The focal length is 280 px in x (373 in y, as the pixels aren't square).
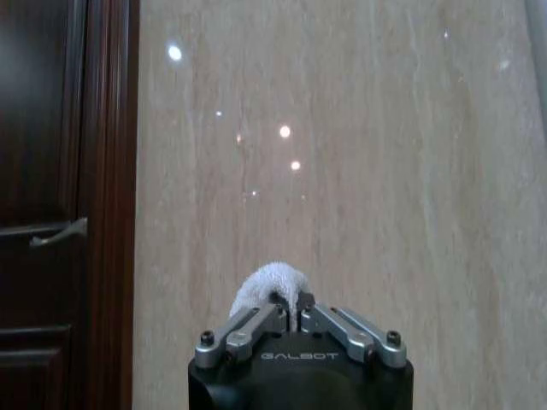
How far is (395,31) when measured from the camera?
0.32 m

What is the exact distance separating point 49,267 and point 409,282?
579 millimetres

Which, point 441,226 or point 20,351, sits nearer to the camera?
point 441,226

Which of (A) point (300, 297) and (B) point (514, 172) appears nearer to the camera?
(A) point (300, 297)

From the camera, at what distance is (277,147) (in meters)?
0.33

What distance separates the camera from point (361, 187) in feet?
1.00

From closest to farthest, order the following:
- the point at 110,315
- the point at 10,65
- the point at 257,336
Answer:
the point at 257,336 < the point at 110,315 < the point at 10,65

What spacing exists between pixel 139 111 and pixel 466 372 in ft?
1.46

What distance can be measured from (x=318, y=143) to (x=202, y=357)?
0.24 m

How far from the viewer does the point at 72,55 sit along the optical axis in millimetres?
528

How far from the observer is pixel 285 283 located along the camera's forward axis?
0.18 meters

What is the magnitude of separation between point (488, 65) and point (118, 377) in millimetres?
487

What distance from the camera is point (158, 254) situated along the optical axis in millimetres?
345

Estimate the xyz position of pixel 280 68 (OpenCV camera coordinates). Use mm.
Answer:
(5, -131, 342)

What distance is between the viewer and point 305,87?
0.33m

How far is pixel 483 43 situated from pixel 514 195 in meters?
0.13

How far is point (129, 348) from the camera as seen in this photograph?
0.33 m

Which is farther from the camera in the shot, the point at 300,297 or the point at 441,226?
the point at 441,226

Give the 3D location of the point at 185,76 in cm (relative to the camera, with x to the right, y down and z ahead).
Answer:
(-12.4, -13.4, 36.9)

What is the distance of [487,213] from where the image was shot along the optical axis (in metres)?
0.27

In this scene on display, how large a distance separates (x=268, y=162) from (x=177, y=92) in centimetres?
15.0

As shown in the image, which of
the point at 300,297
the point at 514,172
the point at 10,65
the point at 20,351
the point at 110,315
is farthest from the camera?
the point at 10,65

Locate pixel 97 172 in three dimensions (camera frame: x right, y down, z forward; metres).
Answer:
(-0.229, -0.035, 0.349)
